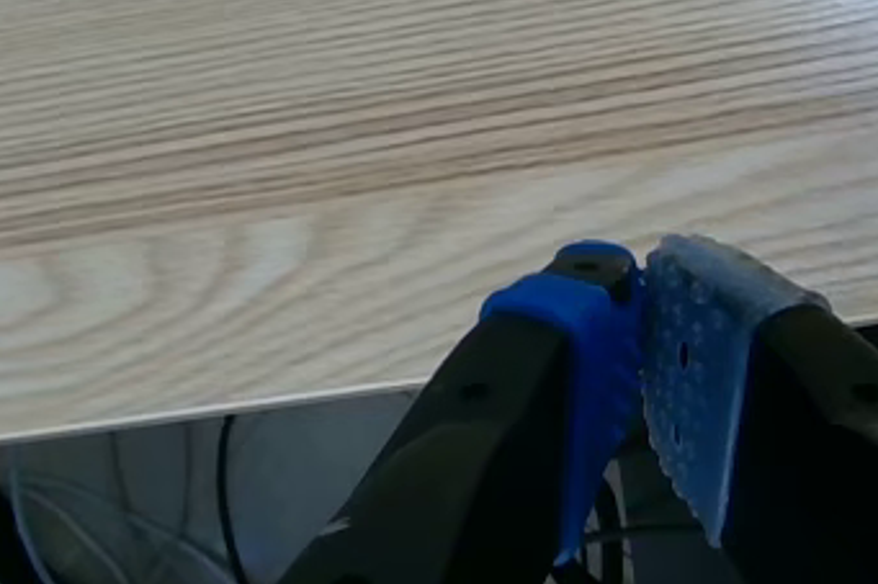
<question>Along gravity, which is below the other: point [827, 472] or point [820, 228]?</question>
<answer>Point [820, 228].</answer>
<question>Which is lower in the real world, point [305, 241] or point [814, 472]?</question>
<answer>Point [305, 241].</answer>
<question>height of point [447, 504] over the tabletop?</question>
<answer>Approx. 4.2 in.</answer>
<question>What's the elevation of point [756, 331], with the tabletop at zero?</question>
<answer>Approx. 3.1 in.</answer>
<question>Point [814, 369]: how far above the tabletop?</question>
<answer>Approx. 3.3 in.</answer>
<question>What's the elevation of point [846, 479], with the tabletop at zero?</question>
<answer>Approx. 3.7 in.</answer>
